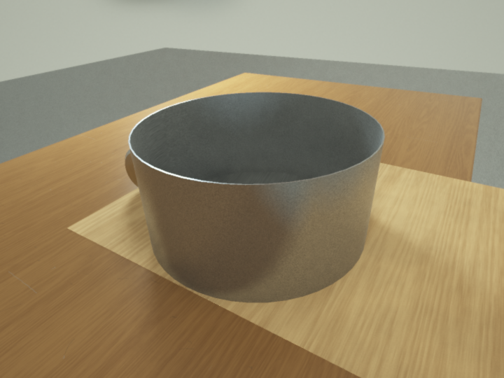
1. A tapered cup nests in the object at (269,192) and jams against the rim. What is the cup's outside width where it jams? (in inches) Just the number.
7.6
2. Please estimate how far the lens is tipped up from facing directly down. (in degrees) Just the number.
60
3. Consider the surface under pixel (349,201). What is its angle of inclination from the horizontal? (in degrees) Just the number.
90
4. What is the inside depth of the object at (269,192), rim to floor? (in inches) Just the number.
3.6
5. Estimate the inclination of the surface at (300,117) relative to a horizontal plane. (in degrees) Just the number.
90
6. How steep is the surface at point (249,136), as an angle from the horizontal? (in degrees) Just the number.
90
